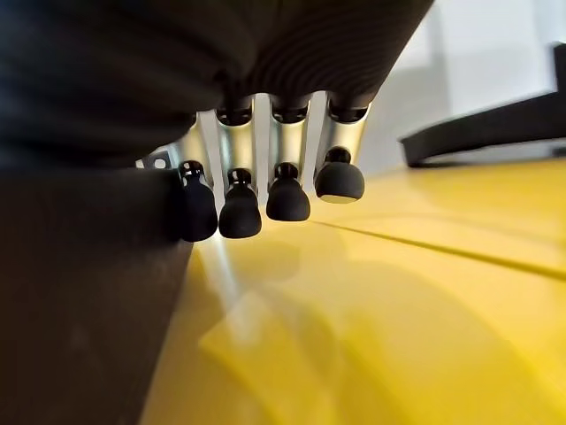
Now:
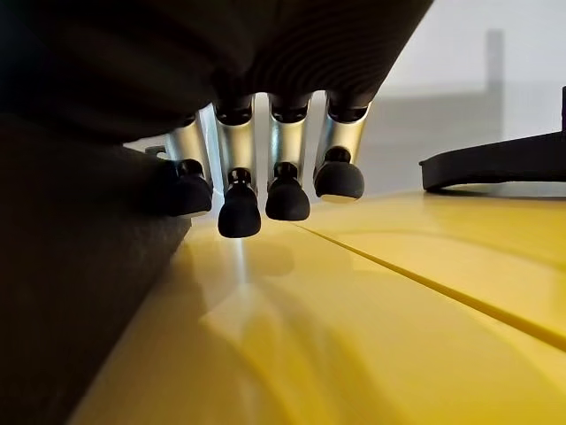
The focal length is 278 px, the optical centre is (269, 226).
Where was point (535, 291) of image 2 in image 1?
out of view
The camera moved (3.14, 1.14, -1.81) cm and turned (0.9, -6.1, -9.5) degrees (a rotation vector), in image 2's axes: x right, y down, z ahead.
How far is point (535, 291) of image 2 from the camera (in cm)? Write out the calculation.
Same point in image 1: out of view, so can't triangulate
Depth by eye ≈ 8.5 cm
